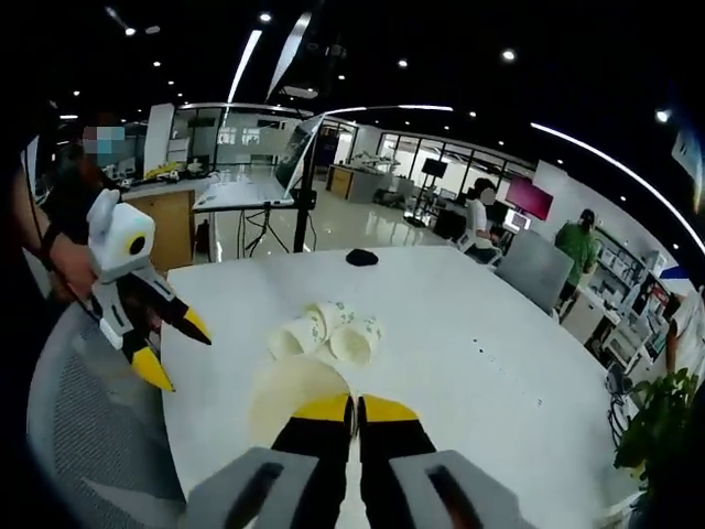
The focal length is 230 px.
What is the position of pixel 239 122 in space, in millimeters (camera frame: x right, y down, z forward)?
(-3017, -4168, 4480)

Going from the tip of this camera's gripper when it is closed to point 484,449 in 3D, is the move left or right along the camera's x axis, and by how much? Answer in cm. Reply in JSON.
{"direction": "right", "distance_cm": 19.4}

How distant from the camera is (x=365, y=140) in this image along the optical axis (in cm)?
535.0

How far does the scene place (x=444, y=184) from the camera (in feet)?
16.966

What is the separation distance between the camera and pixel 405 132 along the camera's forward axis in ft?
16.996

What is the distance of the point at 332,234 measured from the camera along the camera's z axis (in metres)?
2.988

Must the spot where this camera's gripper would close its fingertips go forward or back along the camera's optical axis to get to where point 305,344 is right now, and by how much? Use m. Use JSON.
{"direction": "forward", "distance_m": 0.178}

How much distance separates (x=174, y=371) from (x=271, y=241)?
8.114 feet

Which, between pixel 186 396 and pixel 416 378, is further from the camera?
pixel 416 378

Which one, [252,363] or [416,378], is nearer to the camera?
[252,363]

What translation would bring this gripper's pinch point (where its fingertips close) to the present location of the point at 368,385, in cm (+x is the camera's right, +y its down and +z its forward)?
(1.1, 10.8, 21.1)

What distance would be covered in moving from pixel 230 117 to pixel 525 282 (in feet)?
22.342

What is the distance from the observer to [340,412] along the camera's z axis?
0.086 m

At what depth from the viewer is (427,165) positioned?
387.1cm

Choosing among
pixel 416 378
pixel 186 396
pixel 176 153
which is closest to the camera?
pixel 186 396

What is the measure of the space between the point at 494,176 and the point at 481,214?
3840 millimetres

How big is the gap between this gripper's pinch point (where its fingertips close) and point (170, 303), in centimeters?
23.9

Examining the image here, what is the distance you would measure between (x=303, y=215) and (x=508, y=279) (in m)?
1.328

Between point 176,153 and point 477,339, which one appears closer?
point 477,339

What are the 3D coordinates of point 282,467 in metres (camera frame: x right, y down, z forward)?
(-0.020, 0.052, 0.047)

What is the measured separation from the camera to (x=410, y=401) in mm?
323

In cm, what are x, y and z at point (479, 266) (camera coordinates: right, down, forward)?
(58.9, -7.1, 97.5)

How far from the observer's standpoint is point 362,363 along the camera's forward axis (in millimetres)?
360

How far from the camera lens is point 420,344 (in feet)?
1.462

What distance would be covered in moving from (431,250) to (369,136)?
18.818 ft

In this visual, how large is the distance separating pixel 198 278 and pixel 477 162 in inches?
241.34

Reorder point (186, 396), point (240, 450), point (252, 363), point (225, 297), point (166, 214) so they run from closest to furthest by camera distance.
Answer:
point (240, 450)
point (186, 396)
point (252, 363)
point (225, 297)
point (166, 214)
